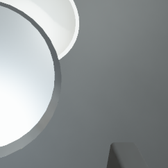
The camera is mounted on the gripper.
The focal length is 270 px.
(1) Range to the spot at pixel (122, 25)?
Solution: around 27.2 centimeters
(2) Which one's nearer, the bowl at (40, 5) or the spot at pixel (9, 85)?
Solution: the spot at pixel (9, 85)
(3) Estimate the extra distance from the camera to the spot at pixel (152, 57) compared with the spot at pixel (61, 34).
Solution: around 4.2 centimeters
